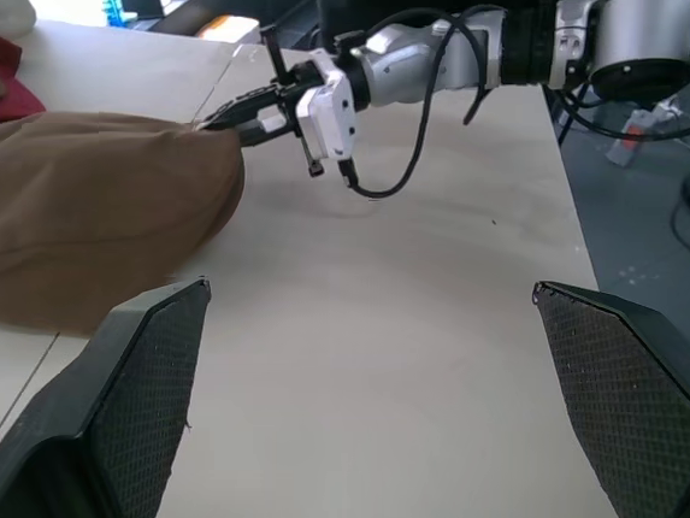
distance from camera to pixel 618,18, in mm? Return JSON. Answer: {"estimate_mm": 334}
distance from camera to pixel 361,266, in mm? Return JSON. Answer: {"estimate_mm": 381}
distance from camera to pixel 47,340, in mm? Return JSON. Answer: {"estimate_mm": 322}
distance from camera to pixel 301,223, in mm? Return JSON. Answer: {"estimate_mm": 408}
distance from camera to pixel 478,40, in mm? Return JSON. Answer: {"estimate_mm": 363}
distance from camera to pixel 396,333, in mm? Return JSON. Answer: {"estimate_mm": 341}
